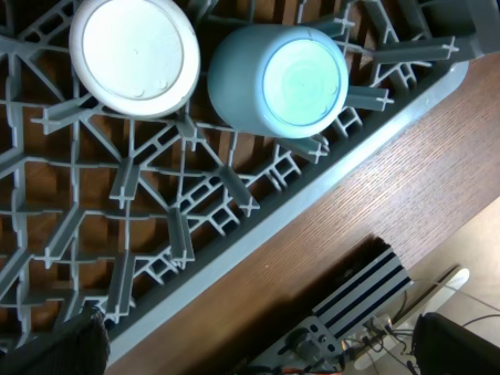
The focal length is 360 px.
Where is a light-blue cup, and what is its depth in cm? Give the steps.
Pixel: (278, 72)
Opposite edges: (274, 137), (280, 25)
Size in pixels = √((280 − 274)² + (137 − 25)²) = 112 px
Real size ≈ 5.7 cm
Distance = focal length × real size ÷ size in pixels = 360 × 5.7 ÷ 112 = 18.3 cm
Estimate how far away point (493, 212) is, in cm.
157.7
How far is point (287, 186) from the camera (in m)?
0.306
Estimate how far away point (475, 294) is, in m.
1.721
